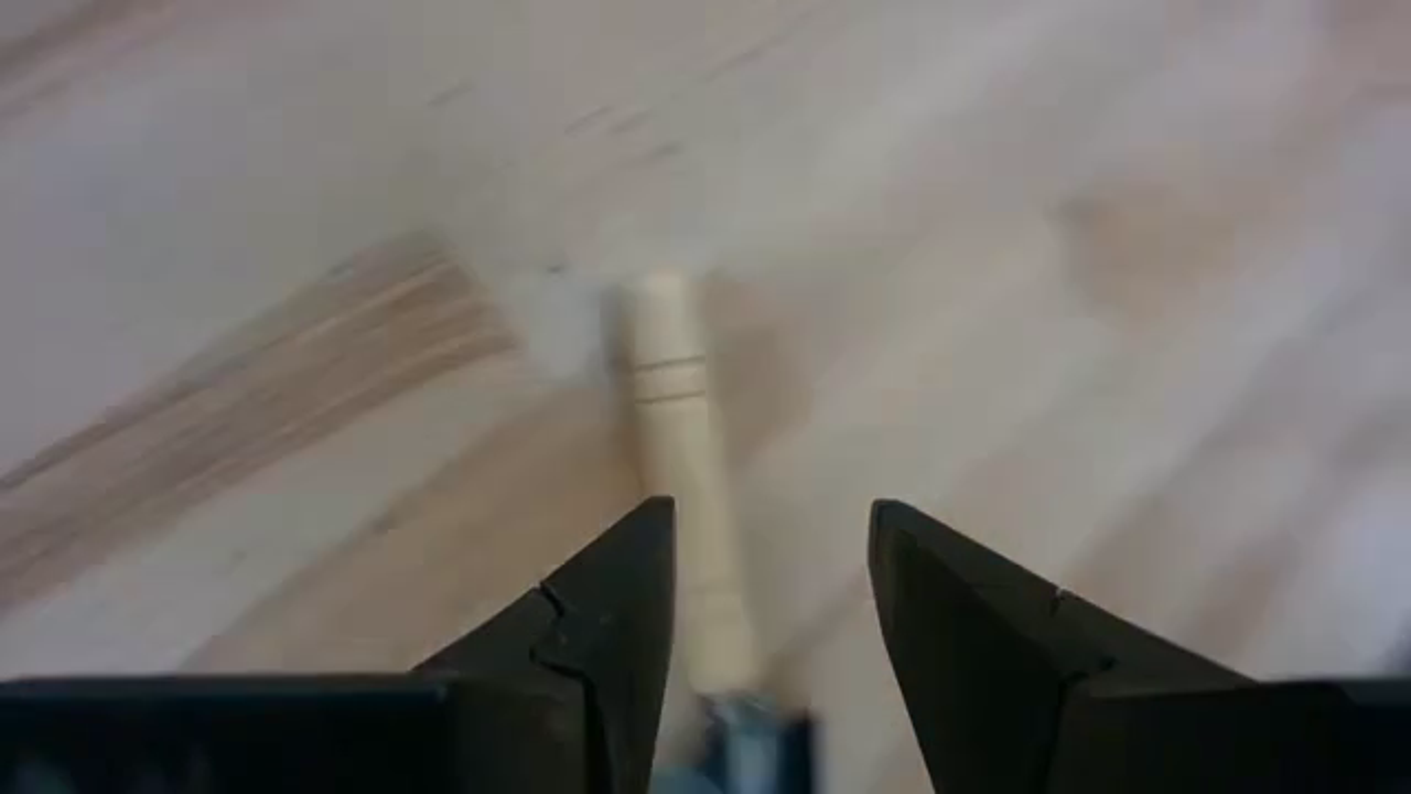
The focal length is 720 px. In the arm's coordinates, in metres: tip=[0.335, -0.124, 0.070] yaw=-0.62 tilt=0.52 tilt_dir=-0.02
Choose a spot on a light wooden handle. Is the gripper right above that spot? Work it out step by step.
Light wooden handle: at (677, 417)
Where the gripper would land: (614, 459)
Error right in the picture ≈ 0.018 m
Error up in the picture ≈ 0.011 m
Picture right, in the arm's axes = (cos(yaw), sin(yaw)) = (cos(-0.62), sin(-0.62)) = (0.814, -0.581)
Picture up, in the arm's axes = (-sin(yaw), cos(yaw)) = (0.581, 0.814)
Move = error right × picture right + error up × picture up = 0.018 × (0.814, -0.581) + 0.011 × (0.581, 0.814) = (0.021, -0.002) m
Target = tip + move = (0.335, -0.124) + (0.021, -0.002) = (0.356, -0.126) m
Distance to move = √(0.021² + (-0.002)²) = 0.021 m
Lined up (within 0.02 m)? 0.021 ≥ 0.02, so no
